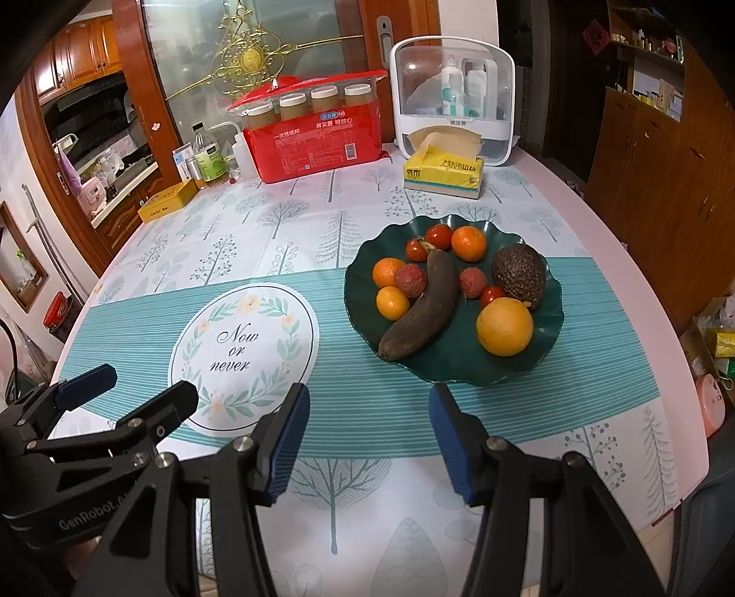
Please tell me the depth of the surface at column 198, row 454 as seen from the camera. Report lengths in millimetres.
218 millimetres from the camera.
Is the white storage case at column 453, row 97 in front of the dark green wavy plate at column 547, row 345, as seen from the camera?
no
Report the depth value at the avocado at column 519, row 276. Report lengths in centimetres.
About 24.4 centimetres from the camera.
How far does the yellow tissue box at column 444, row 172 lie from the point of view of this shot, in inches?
16.2 inches from the camera.
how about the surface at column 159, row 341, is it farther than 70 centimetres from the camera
no
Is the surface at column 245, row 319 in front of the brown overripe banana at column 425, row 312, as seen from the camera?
no
